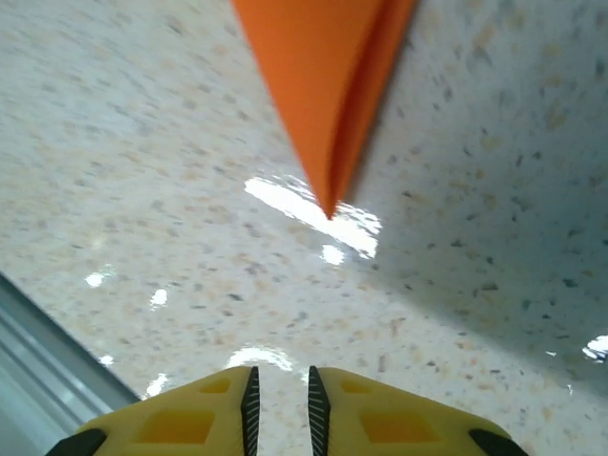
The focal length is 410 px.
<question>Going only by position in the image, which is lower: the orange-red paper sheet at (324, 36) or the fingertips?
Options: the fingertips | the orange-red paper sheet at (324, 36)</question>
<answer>the fingertips</answer>
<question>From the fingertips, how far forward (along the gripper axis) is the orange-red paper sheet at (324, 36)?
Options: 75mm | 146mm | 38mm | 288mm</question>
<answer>38mm</answer>
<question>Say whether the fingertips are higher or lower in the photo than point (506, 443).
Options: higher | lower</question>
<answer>higher</answer>
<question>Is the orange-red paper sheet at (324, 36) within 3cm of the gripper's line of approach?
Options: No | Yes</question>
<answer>No</answer>
